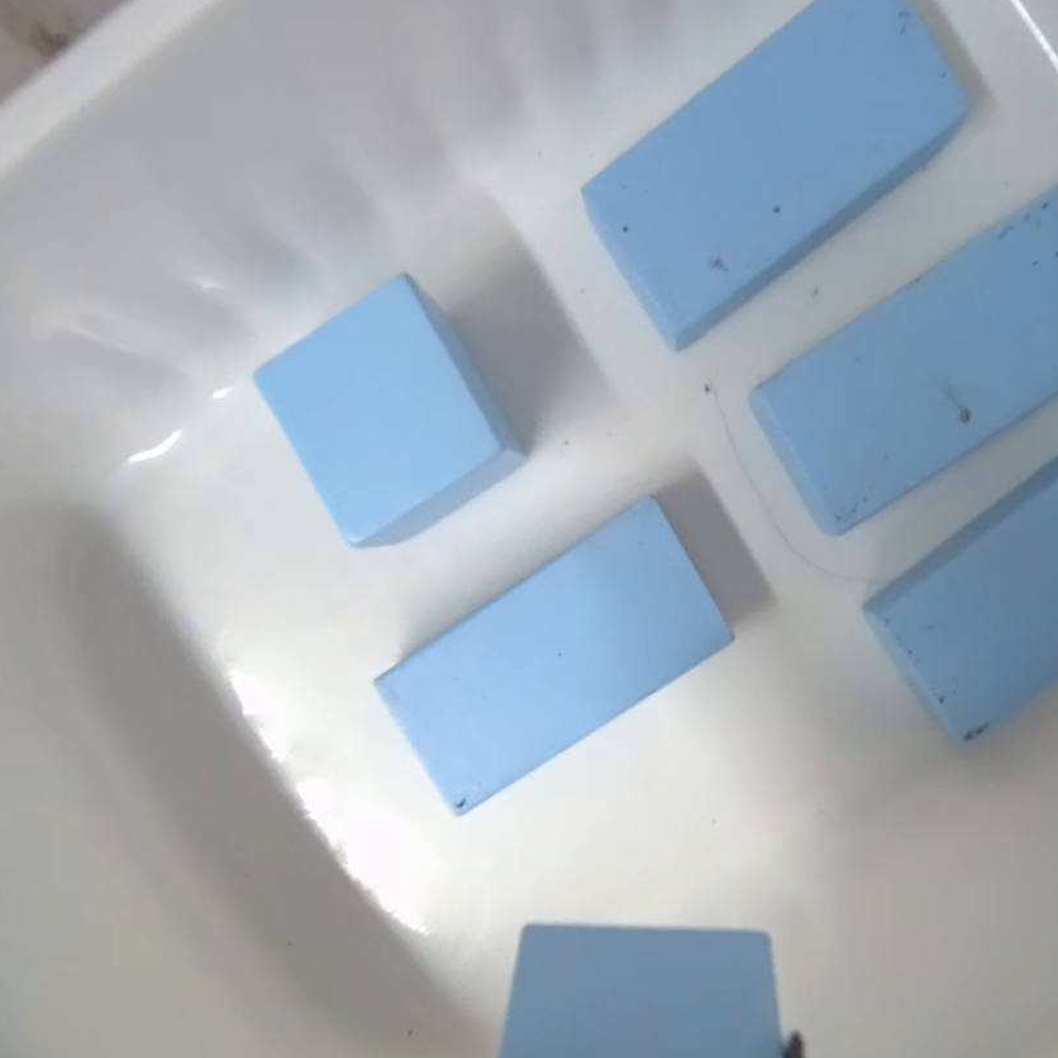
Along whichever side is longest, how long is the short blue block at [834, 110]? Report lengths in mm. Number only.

62

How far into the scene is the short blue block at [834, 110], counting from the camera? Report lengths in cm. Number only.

14.5

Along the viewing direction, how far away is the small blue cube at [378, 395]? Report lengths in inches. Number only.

5.5

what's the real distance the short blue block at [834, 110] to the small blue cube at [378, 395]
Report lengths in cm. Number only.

8.7

